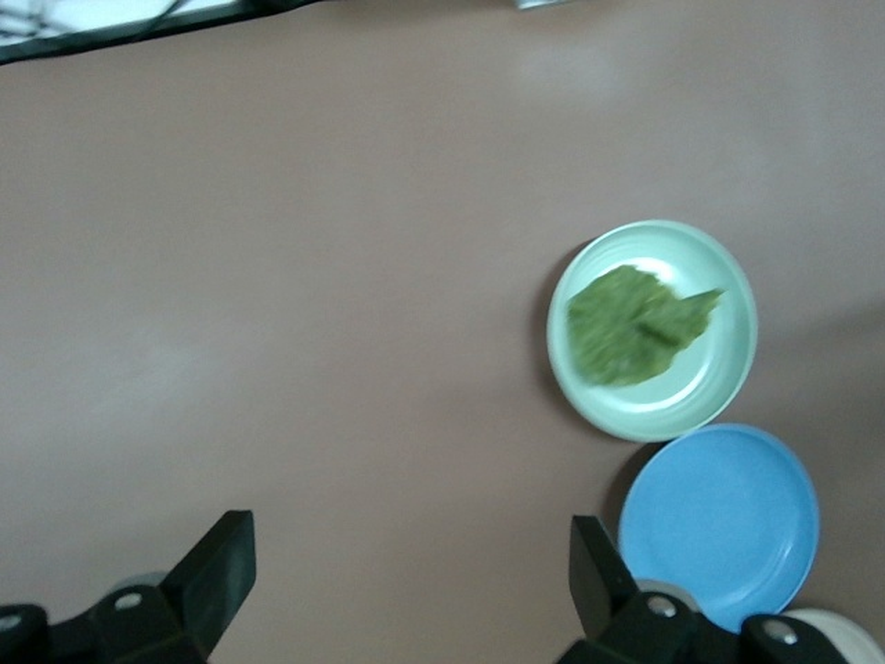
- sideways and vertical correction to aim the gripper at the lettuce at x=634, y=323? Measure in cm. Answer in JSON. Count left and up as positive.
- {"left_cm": -18.5, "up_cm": 4.6}
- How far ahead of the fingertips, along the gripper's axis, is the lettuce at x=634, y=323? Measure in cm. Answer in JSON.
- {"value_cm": 34.2}
